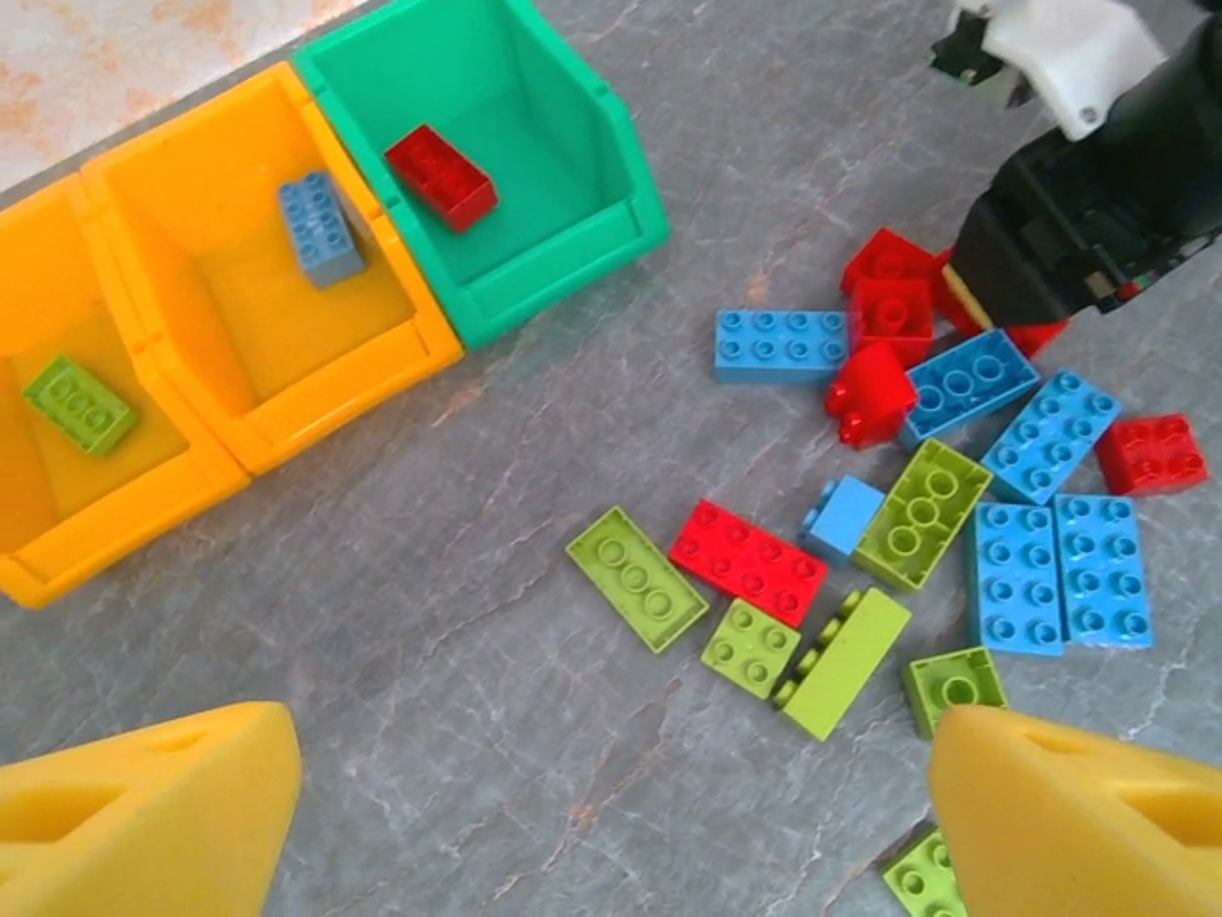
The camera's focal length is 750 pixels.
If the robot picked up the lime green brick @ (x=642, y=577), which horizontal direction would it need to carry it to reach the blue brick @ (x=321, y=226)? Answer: left
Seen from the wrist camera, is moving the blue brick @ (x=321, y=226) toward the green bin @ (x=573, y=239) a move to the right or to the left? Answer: right
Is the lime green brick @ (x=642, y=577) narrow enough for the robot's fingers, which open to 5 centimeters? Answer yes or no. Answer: yes
